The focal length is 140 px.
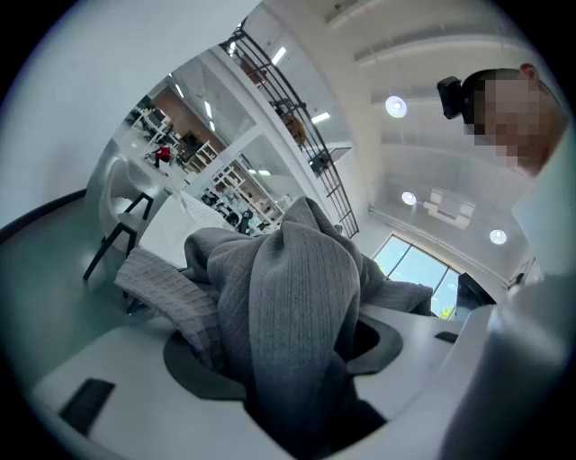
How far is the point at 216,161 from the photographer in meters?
2.60

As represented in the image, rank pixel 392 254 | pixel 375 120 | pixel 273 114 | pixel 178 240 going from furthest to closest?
pixel 392 254 > pixel 375 120 > pixel 273 114 > pixel 178 240

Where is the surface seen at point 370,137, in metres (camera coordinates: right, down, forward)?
(3.129, -3.564, 4.017)

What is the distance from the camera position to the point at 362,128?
12.495ft

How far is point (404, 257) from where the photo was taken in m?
4.55

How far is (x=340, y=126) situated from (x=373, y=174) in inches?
95.48

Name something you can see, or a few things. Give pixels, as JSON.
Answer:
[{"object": "clothes", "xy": [289, 287]}]

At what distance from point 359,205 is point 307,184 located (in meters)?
3.26

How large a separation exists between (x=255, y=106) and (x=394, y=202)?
6.85m

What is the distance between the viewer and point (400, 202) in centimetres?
521.7

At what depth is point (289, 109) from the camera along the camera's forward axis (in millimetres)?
2825

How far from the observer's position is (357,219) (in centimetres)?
592.9

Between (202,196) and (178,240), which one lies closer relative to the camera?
(178,240)

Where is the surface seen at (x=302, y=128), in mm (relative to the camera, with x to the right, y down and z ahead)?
(468, -2997, 3387)

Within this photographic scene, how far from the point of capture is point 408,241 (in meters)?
4.67

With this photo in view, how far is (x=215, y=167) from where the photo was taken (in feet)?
8.69

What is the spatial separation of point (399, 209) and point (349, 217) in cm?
273.0

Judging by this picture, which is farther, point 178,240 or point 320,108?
point 320,108
